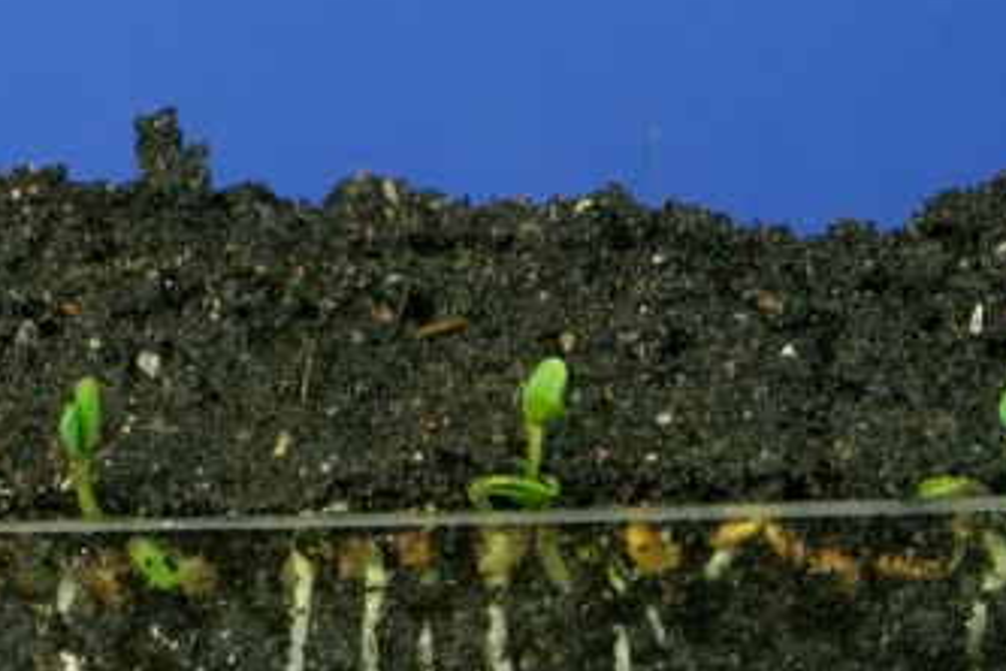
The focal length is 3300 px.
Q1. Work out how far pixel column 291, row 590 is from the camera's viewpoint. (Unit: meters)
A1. 0.255 meters

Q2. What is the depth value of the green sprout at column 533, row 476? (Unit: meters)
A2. 0.252 meters

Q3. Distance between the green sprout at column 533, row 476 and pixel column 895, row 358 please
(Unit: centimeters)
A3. 3.1 centimeters

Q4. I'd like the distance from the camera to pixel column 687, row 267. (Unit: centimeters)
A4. 26.6 centimeters

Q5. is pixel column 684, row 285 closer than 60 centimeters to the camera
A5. yes

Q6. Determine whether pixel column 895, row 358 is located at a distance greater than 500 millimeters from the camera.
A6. no

